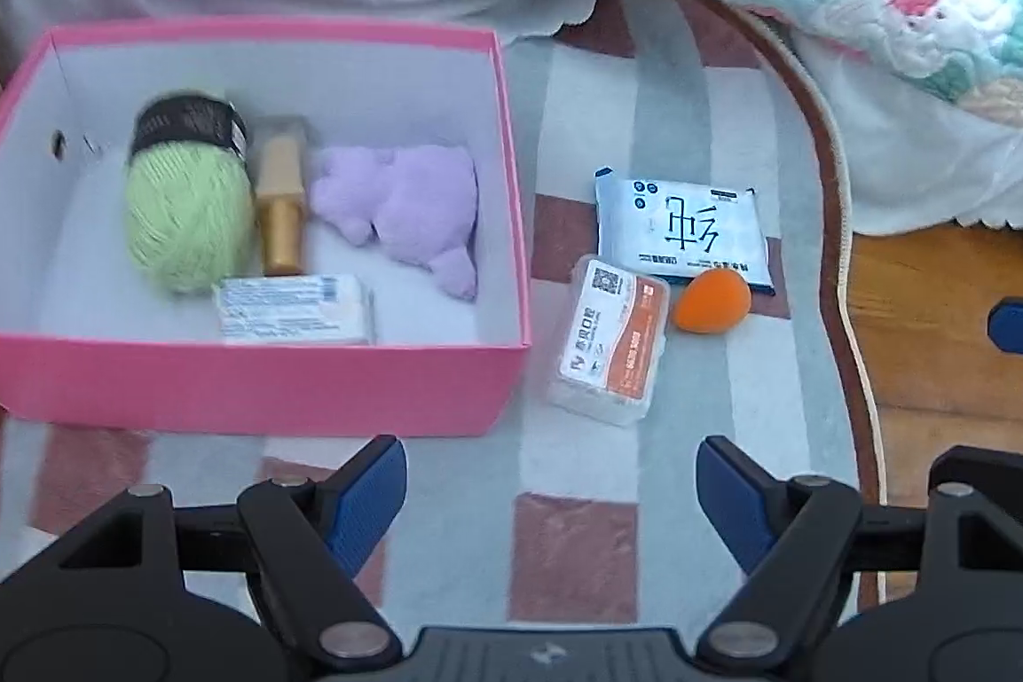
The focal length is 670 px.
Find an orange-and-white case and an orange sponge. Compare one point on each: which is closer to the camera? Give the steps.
Orange-and-white case: at (609, 350), depth ≈ 36.2 cm
Orange sponge: at (712, 297), depth ≈ 40.3 cm
Depths: 36.2 < 40.3
Answer: orange-and-white case
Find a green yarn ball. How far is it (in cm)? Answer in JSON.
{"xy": [185, 215], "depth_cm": 30.9}
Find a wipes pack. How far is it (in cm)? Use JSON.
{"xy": [683, 225], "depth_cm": 44.3}
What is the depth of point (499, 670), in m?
0.057
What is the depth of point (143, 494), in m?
0.084
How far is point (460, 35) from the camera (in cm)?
36.0
